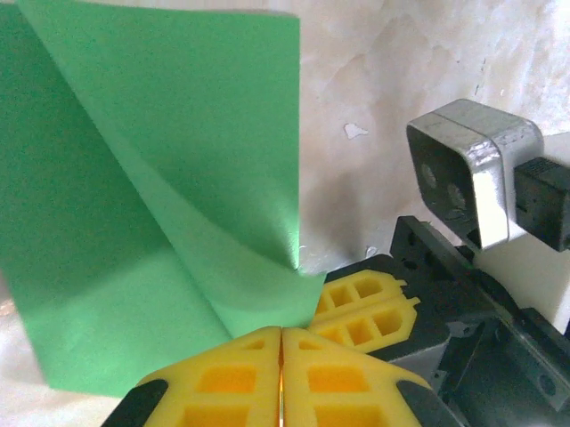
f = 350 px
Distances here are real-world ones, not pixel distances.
Distance, the point at [33, 298] to the point at [278, 17]?
Answer:
11.1 centimetres
distance the point at [522, 268] and the point at [101, 248]
Answer:
14.2 centimetres
What is the depth value of the point at [278, 17]?
Answer:
11.3 centimetres
Which is nearer to us in this shot, the point at [522, 268] or the point at [101, 248]?
Answer:
The point at [101, 248]
The point at [186, 340] is how far from the point at [29, 23]?
Answer:
10.6 centimetres
How far away does the point at [559, 168] sit from the point where this was shot?
Answer:
9.4 centimetres
